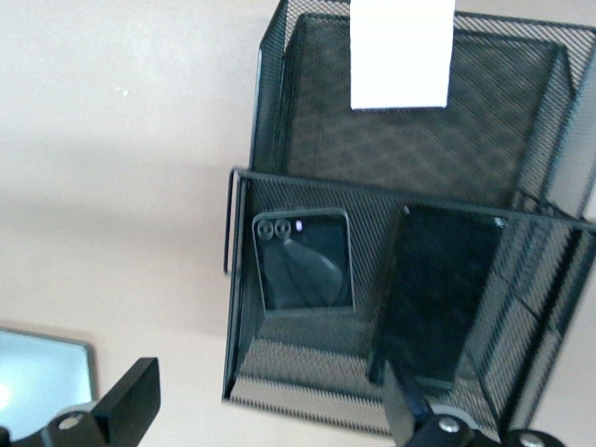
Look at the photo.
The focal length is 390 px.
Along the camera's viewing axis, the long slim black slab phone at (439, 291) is 28.3 centimetres out.
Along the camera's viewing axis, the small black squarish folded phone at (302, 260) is 30.3 centimetres out.
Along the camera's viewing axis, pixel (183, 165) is 43.3 centimetres out.
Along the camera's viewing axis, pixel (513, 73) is 35.8 centimetres out.
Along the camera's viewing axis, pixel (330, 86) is 38.6 centimetres out.
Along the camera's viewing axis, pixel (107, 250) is 47.9 centimetres out.
